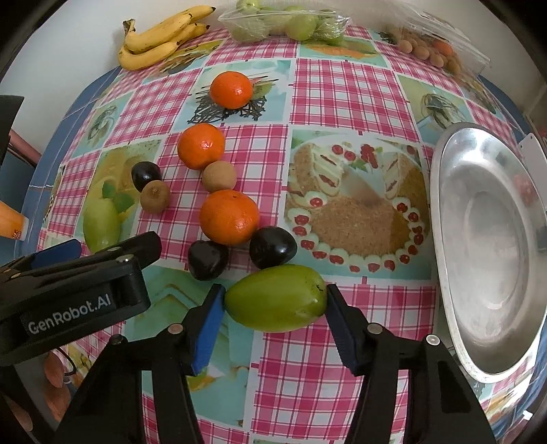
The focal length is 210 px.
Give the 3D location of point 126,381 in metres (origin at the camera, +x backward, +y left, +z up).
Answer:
(-0.046, 0.051, -0.052)

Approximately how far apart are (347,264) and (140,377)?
12.9 cm

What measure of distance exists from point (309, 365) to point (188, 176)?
168 millimetres

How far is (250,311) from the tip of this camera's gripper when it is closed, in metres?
0.032

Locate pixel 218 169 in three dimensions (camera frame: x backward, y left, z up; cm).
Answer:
(-13.5, 3.7, 4.4)

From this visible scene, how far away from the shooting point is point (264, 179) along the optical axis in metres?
0.150

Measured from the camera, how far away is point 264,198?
0.147 meters

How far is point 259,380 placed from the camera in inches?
4.46

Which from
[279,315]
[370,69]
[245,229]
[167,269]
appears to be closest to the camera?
[279,315]

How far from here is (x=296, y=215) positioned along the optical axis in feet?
0.461

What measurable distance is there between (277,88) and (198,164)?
0.118 meters

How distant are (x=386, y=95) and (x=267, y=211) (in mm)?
178

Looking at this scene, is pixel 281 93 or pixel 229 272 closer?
pixel 229 272

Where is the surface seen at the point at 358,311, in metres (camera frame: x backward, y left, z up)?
(-0.086, -0.039, -0.035)

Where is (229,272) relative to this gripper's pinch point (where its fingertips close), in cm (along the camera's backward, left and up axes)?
(-0.7, 3.0, 1.1)

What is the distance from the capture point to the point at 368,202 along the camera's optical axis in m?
0.136

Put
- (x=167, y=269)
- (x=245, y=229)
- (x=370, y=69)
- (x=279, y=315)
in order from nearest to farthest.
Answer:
(x=279, y=315) < (x=245, y=229) < (x=167, y=269) < (x=370, y=69)

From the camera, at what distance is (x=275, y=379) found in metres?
0.113

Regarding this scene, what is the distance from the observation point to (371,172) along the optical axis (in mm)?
141

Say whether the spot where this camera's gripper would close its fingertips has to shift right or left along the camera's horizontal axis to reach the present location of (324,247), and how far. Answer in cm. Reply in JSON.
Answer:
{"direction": "right", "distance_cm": 3.3}

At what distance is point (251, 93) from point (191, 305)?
184 millimetres

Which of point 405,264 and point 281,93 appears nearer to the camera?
point 405,264

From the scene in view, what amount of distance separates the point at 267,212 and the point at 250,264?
0.037m

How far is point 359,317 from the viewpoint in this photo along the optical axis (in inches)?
3.24

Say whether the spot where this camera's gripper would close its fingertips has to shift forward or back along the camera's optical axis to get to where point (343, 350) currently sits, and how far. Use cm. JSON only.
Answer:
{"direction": "back", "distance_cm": 5.3}

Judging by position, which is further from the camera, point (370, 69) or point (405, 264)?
point (370, 69)

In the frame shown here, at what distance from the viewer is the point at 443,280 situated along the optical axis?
86 millimetres
